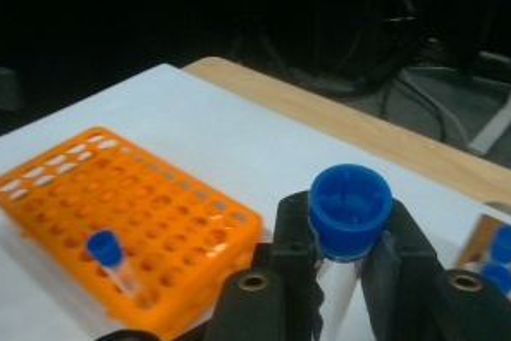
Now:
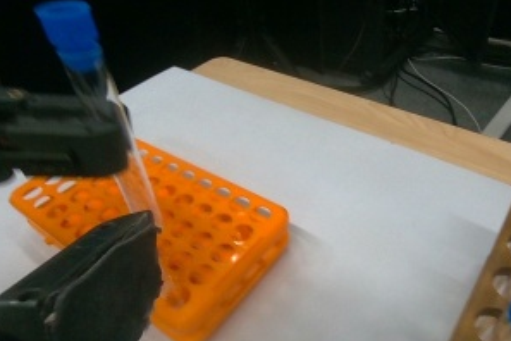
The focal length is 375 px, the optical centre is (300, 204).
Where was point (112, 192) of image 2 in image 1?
[91, 188]
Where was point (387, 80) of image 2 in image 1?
[381, 86]
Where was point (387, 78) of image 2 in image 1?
[381, 85]
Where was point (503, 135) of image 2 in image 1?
[489, 149]
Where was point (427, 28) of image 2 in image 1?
[423, 38]
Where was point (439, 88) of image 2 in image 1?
[431, 98]
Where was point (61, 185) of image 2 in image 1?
[39, 178]
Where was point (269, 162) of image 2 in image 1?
[250, 167]
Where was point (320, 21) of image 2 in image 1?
[317, 25]
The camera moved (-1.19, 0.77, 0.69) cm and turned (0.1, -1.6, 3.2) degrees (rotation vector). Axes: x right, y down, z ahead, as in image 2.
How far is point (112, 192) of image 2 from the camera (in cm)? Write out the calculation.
In image 1: (91, 188)
Lens distortion: small
With the camera's turn undone = (91, 188) rotated by (-0.1, 1.6, -3.2) degrees = (104, 200)
Shift in x = 104 - 112 = -8 px, too small to triangulate
Depth by eye ~ 33.8 cm
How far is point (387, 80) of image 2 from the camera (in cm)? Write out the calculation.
In image 1: (381, 86)
Lens distortion: small
With the camera's turn undone = (381, 86) rotated by (-0.1, 1.6, -3.2) degrees = (385, 81)
Shift in x = 385 - 387 = -2 px, too small to triangulate
Depth by eye ~ 176.8 cm
